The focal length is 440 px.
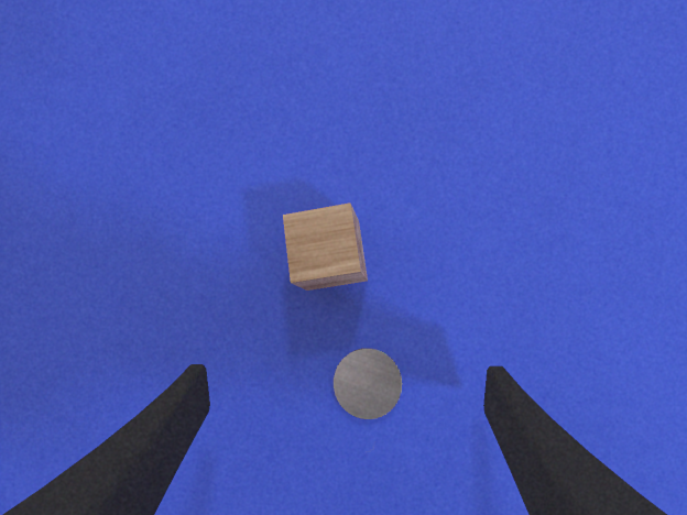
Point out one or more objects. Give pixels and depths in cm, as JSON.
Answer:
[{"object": "coin", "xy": [367, 383], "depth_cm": 14.0}, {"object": "block", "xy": [325, 248], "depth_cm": 13.1}]

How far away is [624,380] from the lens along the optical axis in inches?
5.15

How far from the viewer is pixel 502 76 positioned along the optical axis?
154 millimetres

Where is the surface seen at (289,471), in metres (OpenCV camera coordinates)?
(-0.017, 0.069, 0.141)

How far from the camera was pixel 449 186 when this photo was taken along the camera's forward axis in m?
0.150

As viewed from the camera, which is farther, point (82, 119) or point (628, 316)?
point (82, 119)

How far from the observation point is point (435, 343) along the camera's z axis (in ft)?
0.463

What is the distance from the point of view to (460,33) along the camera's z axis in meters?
0.160

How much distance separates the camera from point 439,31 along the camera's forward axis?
6.34 inches

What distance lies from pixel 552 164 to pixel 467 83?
1.62 inches

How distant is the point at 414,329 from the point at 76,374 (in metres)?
0.120

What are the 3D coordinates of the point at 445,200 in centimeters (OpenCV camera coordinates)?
(3.5, -1.9, 14.9)

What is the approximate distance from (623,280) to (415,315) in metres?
0.065

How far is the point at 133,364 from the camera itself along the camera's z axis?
155mm

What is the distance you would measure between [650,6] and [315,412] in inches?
7.04

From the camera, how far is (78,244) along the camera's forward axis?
16.8 centimetres
